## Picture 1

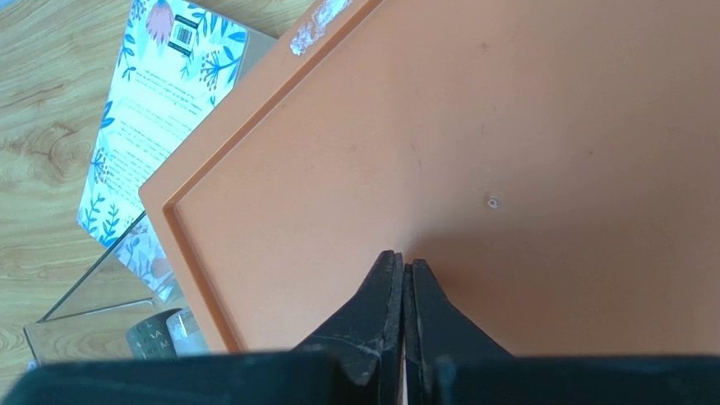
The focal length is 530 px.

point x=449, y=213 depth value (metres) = 0.146
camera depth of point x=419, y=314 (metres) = 0.097
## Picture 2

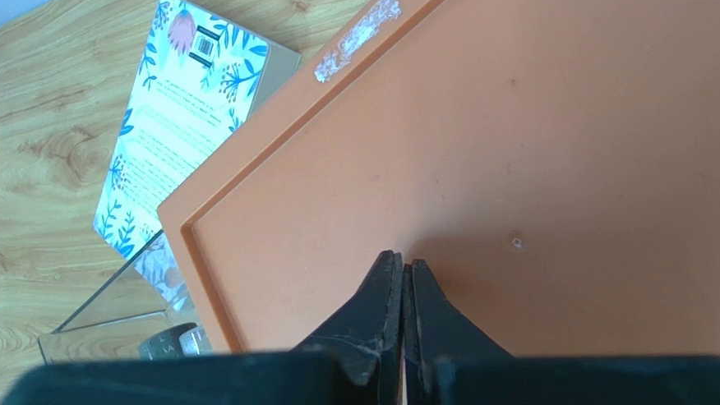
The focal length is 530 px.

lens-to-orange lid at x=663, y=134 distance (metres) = 0.116
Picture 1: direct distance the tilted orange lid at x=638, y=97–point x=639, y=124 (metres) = 0.006
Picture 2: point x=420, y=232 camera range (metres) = 0.152
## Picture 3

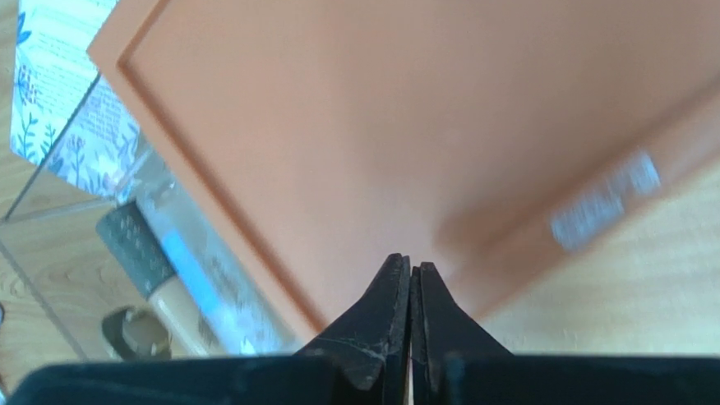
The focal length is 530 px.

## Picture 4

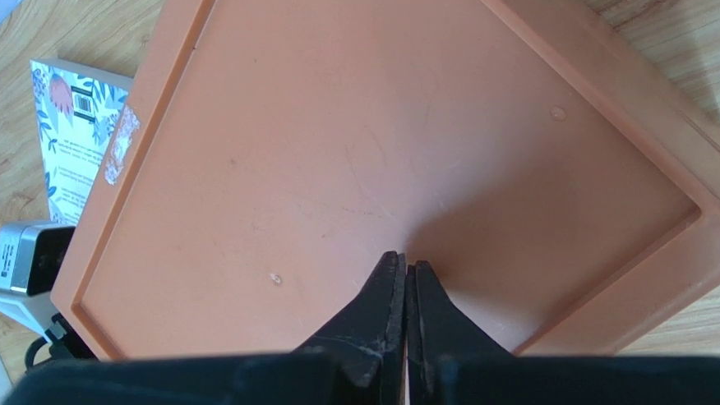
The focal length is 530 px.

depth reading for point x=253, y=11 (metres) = 0.157
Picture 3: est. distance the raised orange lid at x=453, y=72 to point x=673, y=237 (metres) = 0.182
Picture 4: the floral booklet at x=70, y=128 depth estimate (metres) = 0.437
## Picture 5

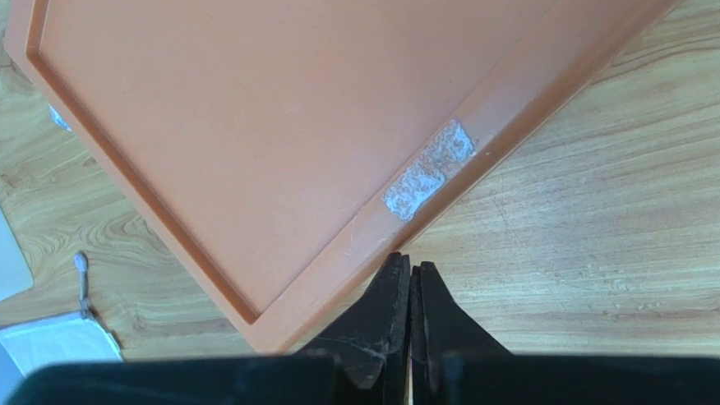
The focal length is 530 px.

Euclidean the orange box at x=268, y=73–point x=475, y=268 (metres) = 0.200
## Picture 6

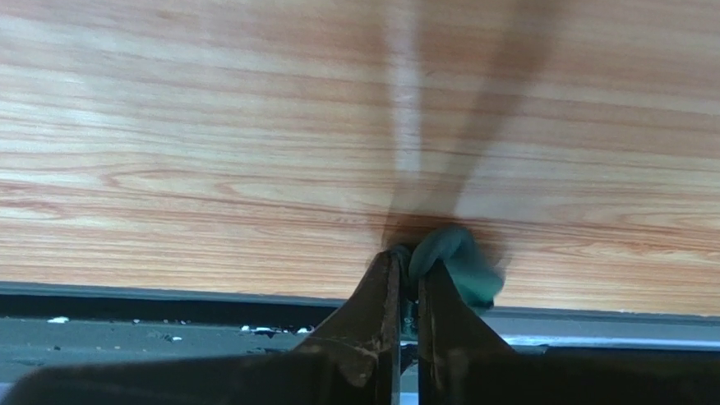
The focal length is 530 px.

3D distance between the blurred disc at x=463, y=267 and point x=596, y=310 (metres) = 0.085
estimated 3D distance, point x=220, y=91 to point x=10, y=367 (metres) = 0.253
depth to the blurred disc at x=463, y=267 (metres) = 0.142
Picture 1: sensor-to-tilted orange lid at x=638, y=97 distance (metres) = 0.119
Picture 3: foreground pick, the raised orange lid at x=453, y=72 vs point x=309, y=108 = raised orange lid at x=453, y=72
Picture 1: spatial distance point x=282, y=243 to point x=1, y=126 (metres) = 0.512
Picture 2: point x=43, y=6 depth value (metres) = 0.541
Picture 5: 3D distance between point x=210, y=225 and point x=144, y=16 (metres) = 0.071
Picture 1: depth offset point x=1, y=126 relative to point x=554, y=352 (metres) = 0.431
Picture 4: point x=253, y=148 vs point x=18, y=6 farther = point x=18, y=6
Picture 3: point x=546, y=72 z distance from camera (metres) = 0.140
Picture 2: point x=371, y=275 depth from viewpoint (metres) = 0.124
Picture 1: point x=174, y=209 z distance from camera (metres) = 0.205
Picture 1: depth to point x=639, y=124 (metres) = 0.119
